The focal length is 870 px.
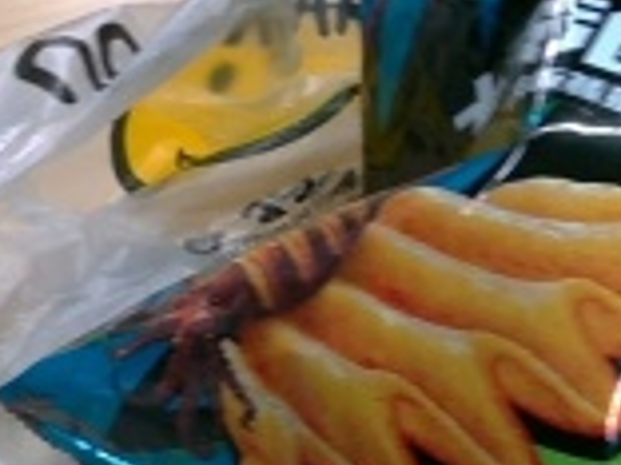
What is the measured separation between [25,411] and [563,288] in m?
0.118

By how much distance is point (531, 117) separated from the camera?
17.3 cm

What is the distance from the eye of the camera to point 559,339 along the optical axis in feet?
0.493

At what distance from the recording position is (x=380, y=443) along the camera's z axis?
0.157m

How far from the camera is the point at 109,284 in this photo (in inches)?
10.22

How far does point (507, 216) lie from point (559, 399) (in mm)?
32

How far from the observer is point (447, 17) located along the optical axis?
8.24 inches

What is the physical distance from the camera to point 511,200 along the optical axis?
0.160m

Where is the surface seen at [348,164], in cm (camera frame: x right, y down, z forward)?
(1.1, -2.3, 29.9)

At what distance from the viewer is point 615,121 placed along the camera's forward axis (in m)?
0.169

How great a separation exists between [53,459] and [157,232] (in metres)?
0.085

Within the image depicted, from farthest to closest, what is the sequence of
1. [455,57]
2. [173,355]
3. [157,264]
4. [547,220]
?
[157,264] > [455,57] > [173,355] > [547,220]

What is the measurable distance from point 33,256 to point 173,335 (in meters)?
0.093

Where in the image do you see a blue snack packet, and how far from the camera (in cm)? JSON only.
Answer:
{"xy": [427, 379], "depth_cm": 15.6}

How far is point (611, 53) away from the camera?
0.582 ft

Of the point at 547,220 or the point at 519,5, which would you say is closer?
the point at 547,220

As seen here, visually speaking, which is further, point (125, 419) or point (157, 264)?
point (157, 264)

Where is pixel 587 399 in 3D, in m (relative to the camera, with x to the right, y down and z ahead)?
(0.043, 0.026, 0.148)
